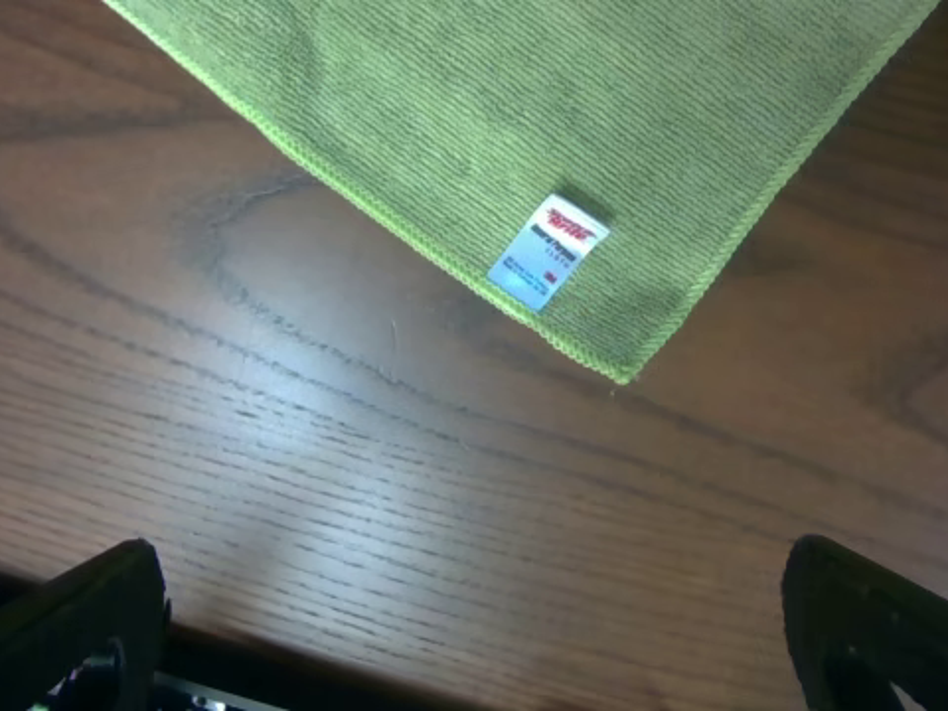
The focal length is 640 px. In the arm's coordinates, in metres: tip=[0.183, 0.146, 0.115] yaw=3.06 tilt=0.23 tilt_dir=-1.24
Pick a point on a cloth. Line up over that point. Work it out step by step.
Cloth: pixel (528, 119)
Going straight down, the gripper lands at: (502, 373)
Error right in the picture ≈ 0.007 m
Error up in the picture ≈ 0.083 m
Picture right, in the arm's axes = (cos(yaw), sin(yaw)) = (cos(3.06), sin(3.06)) = (-0.997, 0.082)
Picture up, in the arm's axes = (-sin(yaw), cos(yaw)) = (-0.082, -0.997)
Move = error right × picture right + error up × picture up = 0.007 × (-0.997, 0.082) + 0.083 × (-0.082, -0.997) = (-0.014, -0.082) m
Goal = tip + move = (0.183, 0.146) + (-0.014, -0.082) = (0.169, 0.064) m
Distance to move = √((-0.014)² + (-0.082)²) = 0.083 m
Lined up before moving (within 0.02 m)? 0.083 ≥ 0.02, so no
